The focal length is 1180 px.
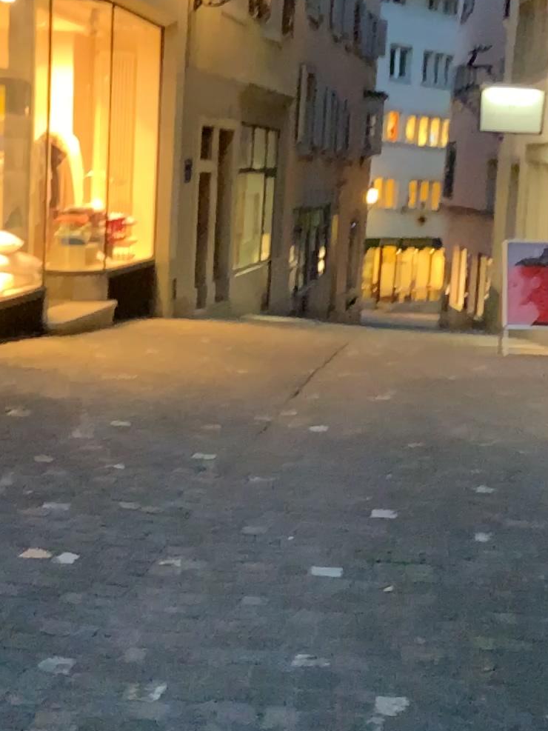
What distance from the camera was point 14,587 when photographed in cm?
359

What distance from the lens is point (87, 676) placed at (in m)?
3.02

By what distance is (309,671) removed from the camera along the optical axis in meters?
3.09

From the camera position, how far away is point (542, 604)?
362 cm

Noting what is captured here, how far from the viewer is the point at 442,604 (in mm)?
3593

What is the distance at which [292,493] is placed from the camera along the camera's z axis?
4.80 metres

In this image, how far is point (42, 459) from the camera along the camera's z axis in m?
5.02

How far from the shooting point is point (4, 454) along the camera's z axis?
5047 millimetres

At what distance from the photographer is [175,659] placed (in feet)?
10.3

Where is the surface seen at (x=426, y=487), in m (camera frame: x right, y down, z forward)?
(0.64, 0.51, 4.98)
